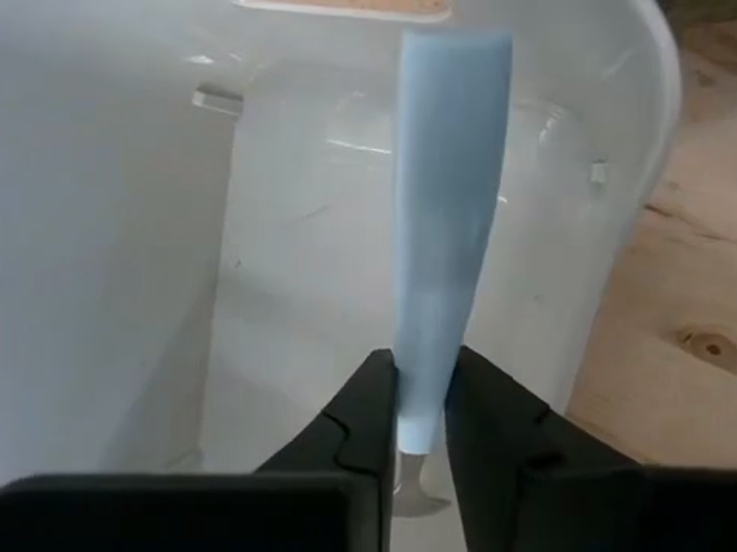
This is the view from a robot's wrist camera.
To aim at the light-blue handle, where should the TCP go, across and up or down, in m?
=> The offset is 0.001 m to the right and 0.060 m up.
